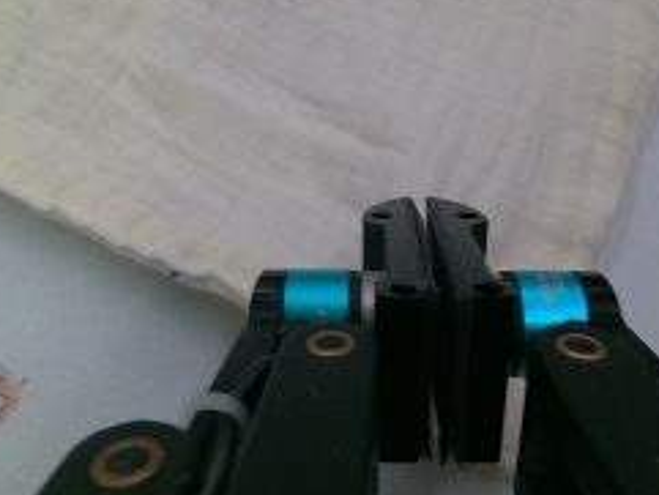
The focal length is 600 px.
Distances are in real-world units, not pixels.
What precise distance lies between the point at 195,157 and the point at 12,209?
0.137ft

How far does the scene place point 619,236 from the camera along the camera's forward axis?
13.6 cm

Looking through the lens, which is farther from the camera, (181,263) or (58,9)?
(58,9)

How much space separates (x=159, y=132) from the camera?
0.482ft

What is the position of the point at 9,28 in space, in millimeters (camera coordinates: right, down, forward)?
(-87, -60, 163)

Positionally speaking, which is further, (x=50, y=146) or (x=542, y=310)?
(x=50, y=146)

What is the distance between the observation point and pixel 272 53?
160 mm

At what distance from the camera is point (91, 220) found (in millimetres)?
135

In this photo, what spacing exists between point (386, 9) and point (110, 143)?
0.09 m

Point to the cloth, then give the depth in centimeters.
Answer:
(261, 72), 15.7 centimeters

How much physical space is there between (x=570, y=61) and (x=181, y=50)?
108 mm

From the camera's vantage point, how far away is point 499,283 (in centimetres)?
7.9

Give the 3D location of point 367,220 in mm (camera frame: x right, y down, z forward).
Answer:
(6, -5, 98)

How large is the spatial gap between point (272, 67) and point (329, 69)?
0.050ft

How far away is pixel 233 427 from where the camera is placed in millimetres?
65

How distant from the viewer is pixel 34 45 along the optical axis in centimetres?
16.0

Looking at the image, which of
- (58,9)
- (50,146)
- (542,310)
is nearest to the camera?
(542,310)

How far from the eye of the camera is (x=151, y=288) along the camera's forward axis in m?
0.13
